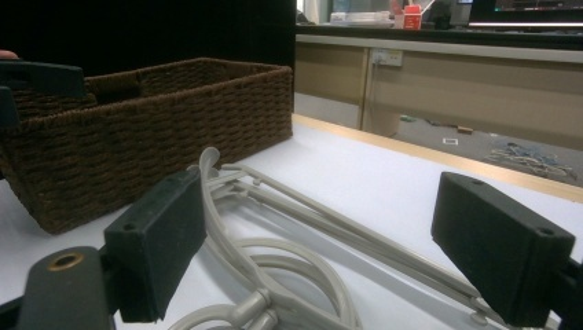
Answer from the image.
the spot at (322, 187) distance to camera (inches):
15.6
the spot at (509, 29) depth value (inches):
63.4
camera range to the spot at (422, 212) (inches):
13.5
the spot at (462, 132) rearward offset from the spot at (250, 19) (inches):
44.2
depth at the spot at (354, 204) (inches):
14.2
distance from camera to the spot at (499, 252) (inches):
2.9
